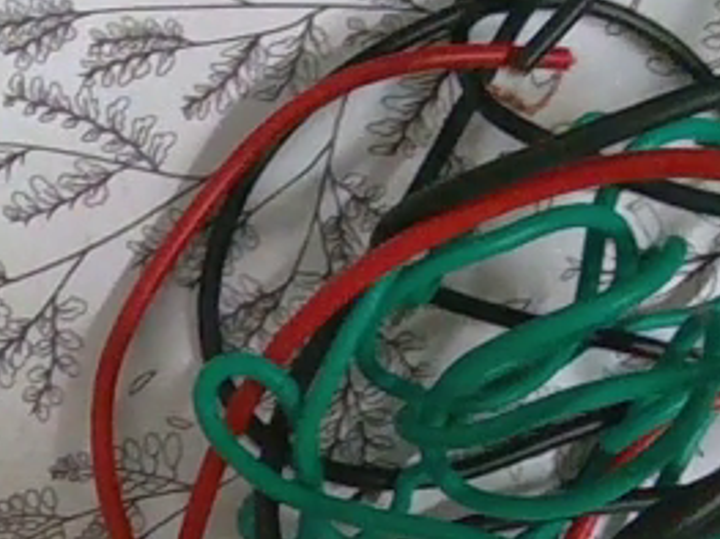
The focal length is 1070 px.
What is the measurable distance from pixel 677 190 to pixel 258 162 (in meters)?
0.065

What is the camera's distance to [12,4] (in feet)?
0.520

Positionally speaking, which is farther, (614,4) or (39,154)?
(614,4)

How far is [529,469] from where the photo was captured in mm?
165

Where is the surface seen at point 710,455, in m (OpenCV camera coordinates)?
(0.052, 0.029, 0.173)

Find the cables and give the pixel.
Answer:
(526, 387)

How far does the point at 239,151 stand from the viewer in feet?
0.521

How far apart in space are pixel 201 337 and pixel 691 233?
8.0 cm

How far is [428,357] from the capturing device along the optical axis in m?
0.165

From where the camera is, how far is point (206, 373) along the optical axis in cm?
13.5

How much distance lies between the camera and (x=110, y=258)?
155mm

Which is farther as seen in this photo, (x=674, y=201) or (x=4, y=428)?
(x=674, y=201)

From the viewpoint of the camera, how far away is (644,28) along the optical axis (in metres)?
0.184

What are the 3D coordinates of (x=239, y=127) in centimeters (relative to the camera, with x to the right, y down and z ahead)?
(-1.9, -2.2, 16.4)

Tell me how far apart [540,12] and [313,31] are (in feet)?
0.117

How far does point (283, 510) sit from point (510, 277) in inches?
2.00

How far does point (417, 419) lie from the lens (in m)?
0.143
